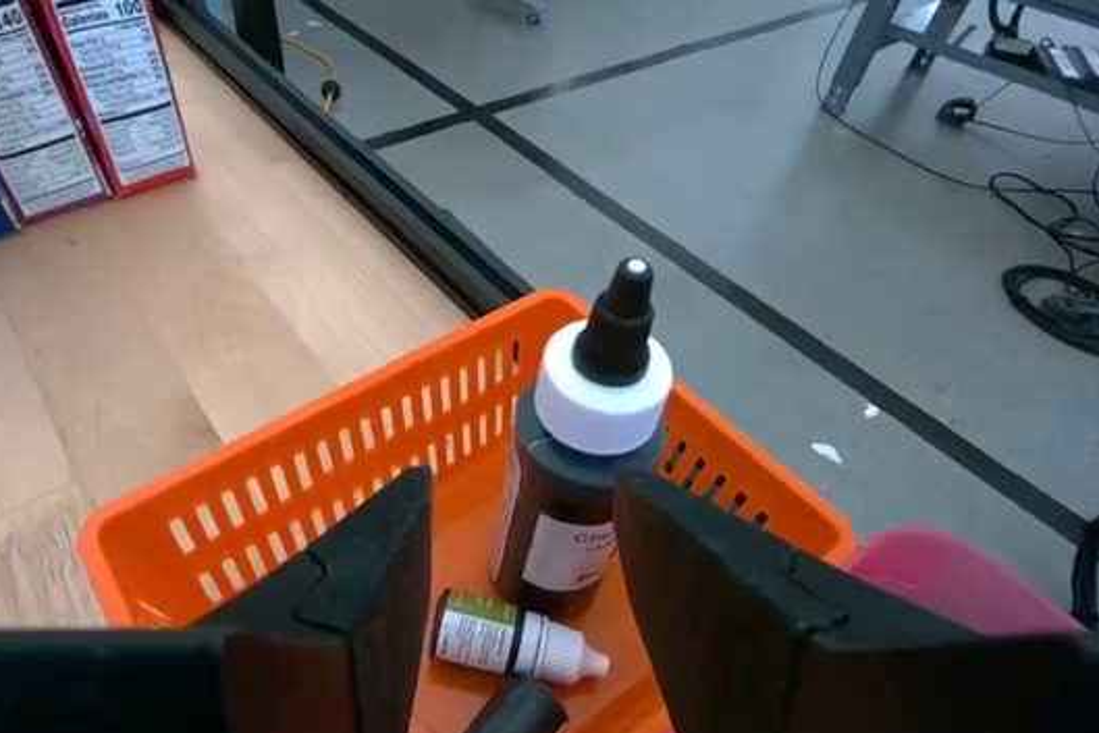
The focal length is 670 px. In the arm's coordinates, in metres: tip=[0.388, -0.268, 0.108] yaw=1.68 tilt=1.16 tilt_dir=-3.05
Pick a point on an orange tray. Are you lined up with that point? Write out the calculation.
Orange tray: pixel (196, 536)
Going straight down, the gripper lands at: (484, 698)
Error right in the picture ≈ -0.075 m
Error up in the picture ≈ 0.029 m
Picture right, in the arm's axes = (cos(yaw), sin(yaw)) = (cos(1.68), sin(1.68)) = (-0.109, 0.994)
Picture up, in the arm's axes = (-sin(yaw), cos(yaw)) = (-0.994, -0.109)
Move = error right × picture right + error up × picture up = -0.075 × (-0.109, 0.994) + 0.029 × (-0.994, -0.109) = (-0.021, -0.078) m
New position = tip + move = (0.388, -0.268) + (-0.021, -0.078) = (0.367, -0.346) m
Length of the move = √((-0.021)² + (-0.078)²) = 0.081 m
Lined up (within 0.02 m)? 0.081 ≥ 0.02, so no
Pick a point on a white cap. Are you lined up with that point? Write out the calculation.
White cap: pixel (603, 418)
Going straight down, the gripper lands at: (484, 698)
Error right in the picture ≈ 0.019 m
Error up in the picture ≈ 0.024 m
Picture right, in the arm's axes = (cos(yaw), sin(yaw)) = (cos(1.68), sin(1.68)) = (-0.109, 0.994)
Picture up, in the arm's axes = (-sin(yaw), cos(yaw)) = (-0.994, -0.109)
Move = error right × picture right + error up × picture up = 0.019 × (-0.109, 0.994) + 0.024 × (-0.994, -0.109) = (-0.026, 0.016) m
New position = tip + move = (0.388, -0.268) + (-0.026, 0.016) = (0.362, -0.252) m
Length of the move = √((-0.026)² + 0.016²) = 0.031 m
Lined up (within 0.02 m)? 0.031 ≥ 0.02, so no
